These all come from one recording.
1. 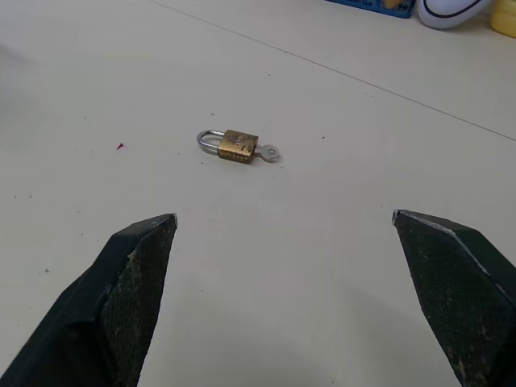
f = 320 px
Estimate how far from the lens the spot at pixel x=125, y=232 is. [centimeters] Around 7.8 cm
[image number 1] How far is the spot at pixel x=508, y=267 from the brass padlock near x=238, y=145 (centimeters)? Around 16.9 cm
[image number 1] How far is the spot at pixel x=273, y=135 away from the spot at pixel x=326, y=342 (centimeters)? Around 15.9 cm
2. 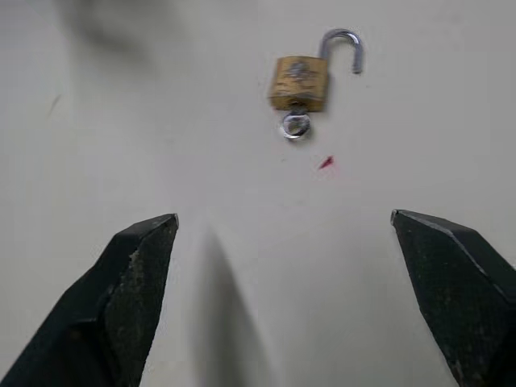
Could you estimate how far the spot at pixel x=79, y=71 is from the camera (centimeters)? Around 18.3 cm
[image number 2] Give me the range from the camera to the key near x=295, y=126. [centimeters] Around 14.0 cm
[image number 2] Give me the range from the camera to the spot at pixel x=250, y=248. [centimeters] Around 12.5 cm
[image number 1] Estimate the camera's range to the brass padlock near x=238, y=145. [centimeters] Around 21.4 cm
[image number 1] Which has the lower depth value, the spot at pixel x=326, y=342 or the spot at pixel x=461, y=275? The spot at pixel x=461, y=275
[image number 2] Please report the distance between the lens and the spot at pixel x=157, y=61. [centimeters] Around 17.4 cm
